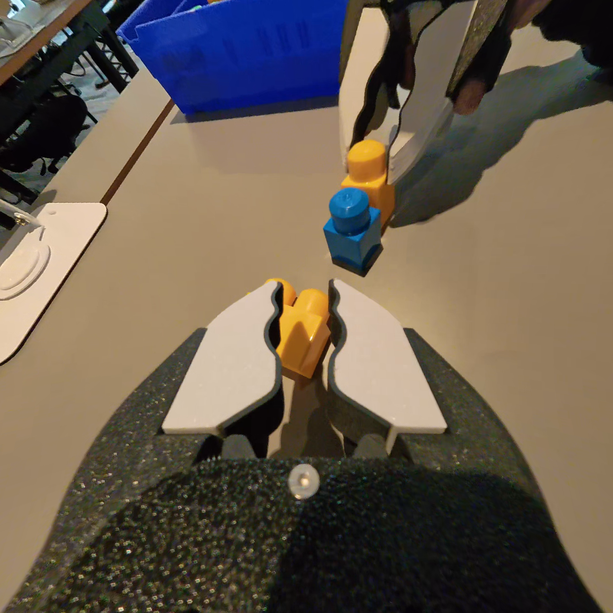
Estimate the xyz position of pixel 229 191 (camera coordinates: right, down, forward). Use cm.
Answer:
(-8.8, -13.4, 29.8)

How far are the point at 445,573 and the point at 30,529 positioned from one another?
0.30m

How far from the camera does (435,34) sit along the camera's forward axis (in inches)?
5.75

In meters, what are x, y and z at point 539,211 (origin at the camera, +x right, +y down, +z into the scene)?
(0.174, -0.072, 0.193)

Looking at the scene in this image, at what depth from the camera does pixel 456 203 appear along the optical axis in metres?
0.21

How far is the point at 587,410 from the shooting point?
140 millimetres

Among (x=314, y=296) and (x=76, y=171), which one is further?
(x=76, y=171)

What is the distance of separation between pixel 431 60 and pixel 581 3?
137 millimetres

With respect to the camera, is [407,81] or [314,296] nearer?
[314,296]

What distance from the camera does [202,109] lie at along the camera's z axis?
0.39m

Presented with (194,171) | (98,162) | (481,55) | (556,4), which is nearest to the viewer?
(481,55)

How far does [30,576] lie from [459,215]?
0.871ft

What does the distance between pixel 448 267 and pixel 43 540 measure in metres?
0.36

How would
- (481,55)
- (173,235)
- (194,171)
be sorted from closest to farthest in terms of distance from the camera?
(481,55)
(173,235)
(194,171)

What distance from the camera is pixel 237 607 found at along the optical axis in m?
0.04

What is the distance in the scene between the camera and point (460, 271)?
7.48 inches

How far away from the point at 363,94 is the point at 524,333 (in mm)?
191

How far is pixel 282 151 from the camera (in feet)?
0.99

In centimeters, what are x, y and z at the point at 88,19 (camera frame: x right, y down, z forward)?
(-113.6, -150.1, 134.4)

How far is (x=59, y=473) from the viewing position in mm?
207

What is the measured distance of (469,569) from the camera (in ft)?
0.13

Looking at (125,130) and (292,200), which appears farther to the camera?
(125,130)

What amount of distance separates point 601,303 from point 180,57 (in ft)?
1.59
